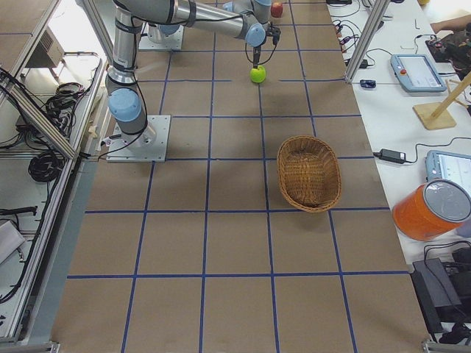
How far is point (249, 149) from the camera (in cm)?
121.2
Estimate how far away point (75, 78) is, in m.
2.40
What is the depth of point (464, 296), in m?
0.89
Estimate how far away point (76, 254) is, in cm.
98.1
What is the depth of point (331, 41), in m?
1.57
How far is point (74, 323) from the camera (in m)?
0.87
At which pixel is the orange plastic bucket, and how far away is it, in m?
(425, 212), 0.936 m
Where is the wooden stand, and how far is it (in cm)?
(433, 115), 137.1 cm
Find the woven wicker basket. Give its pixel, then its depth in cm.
(309, 171), 112.7 cm
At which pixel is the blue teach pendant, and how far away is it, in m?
(414, 73), 1.518 m
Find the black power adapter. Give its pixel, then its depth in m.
(397, 156), 1.247 m
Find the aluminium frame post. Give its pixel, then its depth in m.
(377, 15), 1.101 m
